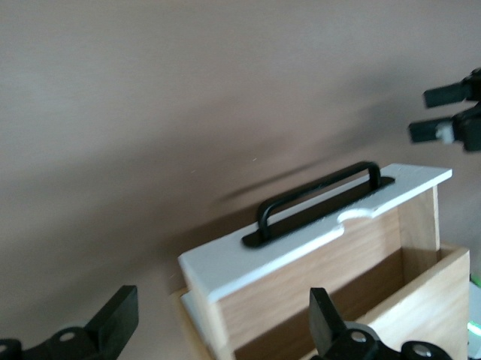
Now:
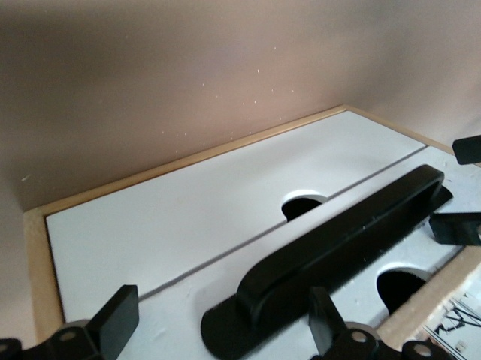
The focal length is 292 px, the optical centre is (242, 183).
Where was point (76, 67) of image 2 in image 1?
[195, 218]
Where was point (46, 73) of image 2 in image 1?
[184, 223]
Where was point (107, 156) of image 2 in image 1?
hidden
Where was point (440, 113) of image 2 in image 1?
[444, 201]
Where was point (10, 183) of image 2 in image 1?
[165, 277]
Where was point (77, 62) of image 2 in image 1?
[196, 216]
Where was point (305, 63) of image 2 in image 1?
hidden
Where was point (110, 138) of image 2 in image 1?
hidden
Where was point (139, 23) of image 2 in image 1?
[221, 195]
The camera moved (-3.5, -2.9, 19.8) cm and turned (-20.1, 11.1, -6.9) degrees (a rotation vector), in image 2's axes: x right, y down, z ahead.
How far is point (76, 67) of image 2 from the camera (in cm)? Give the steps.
Same point in image 1: (195, 218)
Lens distortion: small
Without the rotation = (195, 218) rotated by (20.1, -11.1, 6.9) degrees = (134, 103)
Parallax in x = 134 - 76 = 58 px
Pixels from centre = 134 - 242 = -108 px
Depth = (focal length * move right - pixels from centre * move ahead) / parallax = (292 * (-3.5) - (-108) * 19.8) / 58 = (-1022 - (-2138.4)) / 58 = 1116.4 / 58 = 19.2 cm
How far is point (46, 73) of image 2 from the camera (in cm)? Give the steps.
Same point in image 1: (184, 223)
Lens distortion: small
Without the rotation = (184, 223) rotated by (20.1, -11.1, 6.9) degrees = (122, 107)
Parallax in x = 122 - 46 = 76 px
Pixels from centre = 122 - 242 = -120 px
Depth = (focal length * move right - pixels from centre * move ahead) / parallax = (292 * (-3.5) - (-120) * 19.8) / 76 = (-1022 - (-2376)) / 76 = 1354 / 76 = 17.8 cm
